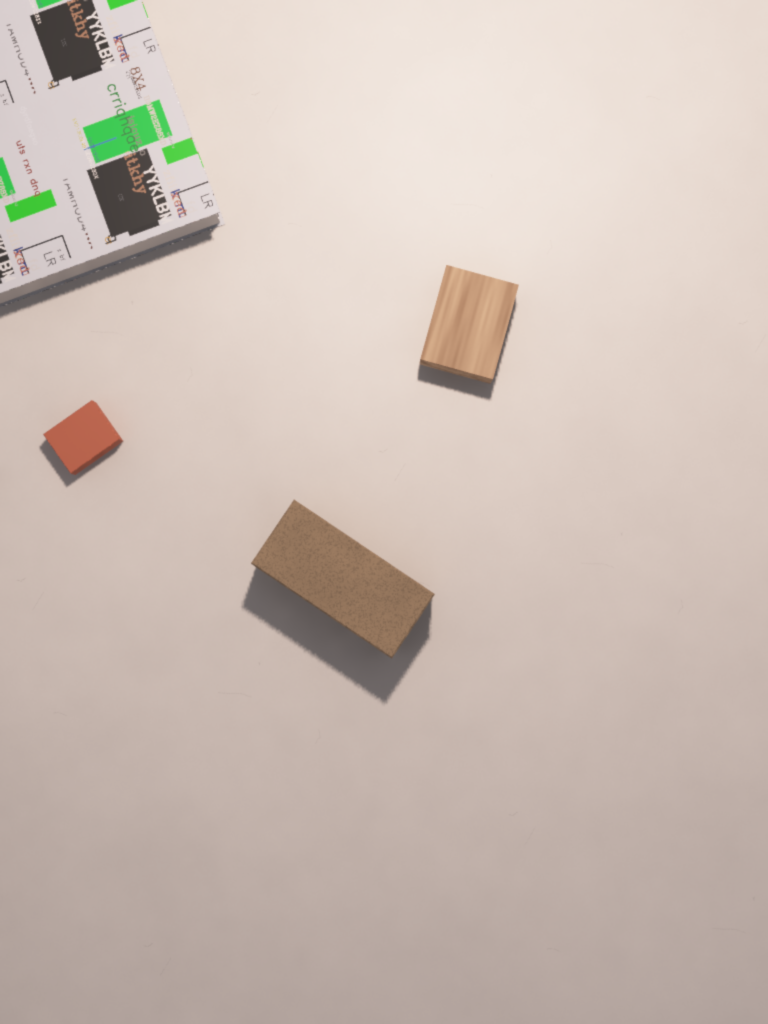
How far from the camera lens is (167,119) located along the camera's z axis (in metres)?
0.745

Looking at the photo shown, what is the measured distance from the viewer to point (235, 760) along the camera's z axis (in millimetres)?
760

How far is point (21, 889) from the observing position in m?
0.758

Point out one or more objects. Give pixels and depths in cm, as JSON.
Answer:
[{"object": "block", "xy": [468, 324], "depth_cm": 74.9}]

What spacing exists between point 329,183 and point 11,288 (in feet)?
0.556

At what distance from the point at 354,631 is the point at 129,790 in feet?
0.478

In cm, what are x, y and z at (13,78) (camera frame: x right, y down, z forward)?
(-18.5, -21.6, 74.6)

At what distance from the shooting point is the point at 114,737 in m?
0.761

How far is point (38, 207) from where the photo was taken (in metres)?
0.744

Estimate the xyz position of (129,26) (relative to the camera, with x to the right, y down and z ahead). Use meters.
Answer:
(-0.127, -0.242, 0.747)

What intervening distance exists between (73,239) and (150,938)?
0.353m

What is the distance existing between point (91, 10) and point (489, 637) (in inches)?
14.67

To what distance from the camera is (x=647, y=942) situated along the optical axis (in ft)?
2.483

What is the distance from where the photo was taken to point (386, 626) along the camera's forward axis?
2.384ft

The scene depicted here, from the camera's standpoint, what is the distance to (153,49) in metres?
0.746
